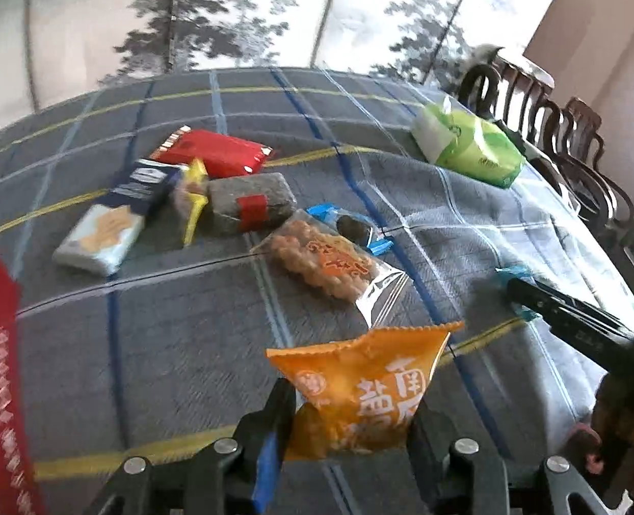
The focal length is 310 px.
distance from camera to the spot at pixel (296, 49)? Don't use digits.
Ninety-three centimetres
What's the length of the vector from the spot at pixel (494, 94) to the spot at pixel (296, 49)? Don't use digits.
Eighty-six centimetres
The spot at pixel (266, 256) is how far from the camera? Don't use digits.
Twenty-two centimetres
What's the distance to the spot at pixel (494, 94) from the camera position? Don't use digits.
One hundred ten centimetres
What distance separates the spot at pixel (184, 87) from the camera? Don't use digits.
Forty-one centimetres
